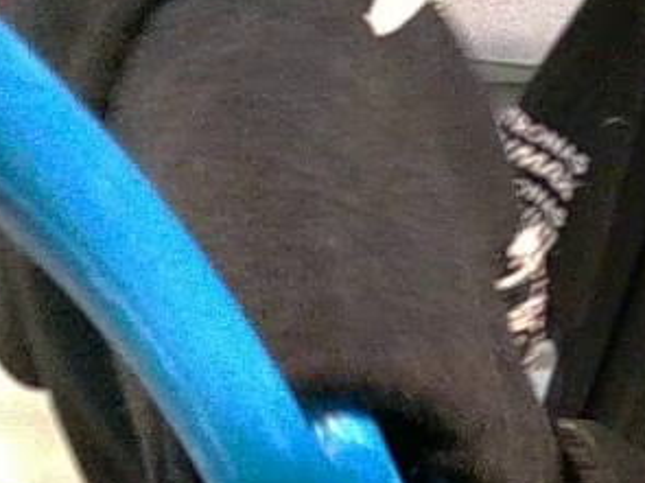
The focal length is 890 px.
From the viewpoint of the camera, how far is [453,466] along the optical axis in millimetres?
79

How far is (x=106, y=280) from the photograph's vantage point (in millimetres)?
60

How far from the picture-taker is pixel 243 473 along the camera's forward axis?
2.34 inches

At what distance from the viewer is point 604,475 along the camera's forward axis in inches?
3.11

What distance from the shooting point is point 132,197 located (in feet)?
0.199

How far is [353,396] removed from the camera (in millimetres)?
74

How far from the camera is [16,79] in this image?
0.060m

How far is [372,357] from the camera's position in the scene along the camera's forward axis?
0.074 metres

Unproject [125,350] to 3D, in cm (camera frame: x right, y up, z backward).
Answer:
(-1.3, -0.7, -6.1)

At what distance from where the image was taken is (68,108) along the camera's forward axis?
61 millimetres
